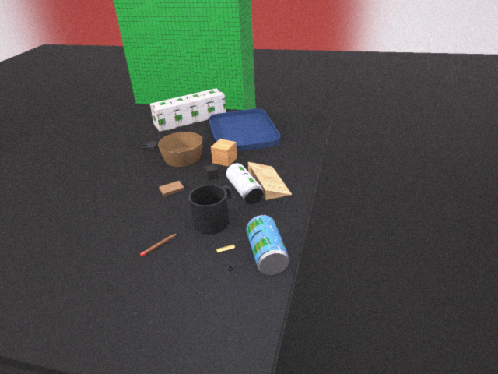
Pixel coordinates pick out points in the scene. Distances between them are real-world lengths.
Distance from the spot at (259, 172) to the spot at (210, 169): 13.7 centimeters
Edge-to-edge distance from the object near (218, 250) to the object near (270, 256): 3.6 centimeters
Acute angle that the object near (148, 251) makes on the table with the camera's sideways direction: 45°
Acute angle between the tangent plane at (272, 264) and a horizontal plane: 90°
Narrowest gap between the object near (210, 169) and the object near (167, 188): 7.5 centimeters
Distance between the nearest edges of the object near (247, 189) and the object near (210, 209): 3.1 centimeters
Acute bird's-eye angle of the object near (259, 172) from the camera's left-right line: 73°
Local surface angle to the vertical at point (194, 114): 0°
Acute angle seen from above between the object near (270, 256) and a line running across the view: 79°
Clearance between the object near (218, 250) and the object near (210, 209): 5.6 centimeters
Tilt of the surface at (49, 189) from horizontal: 0°
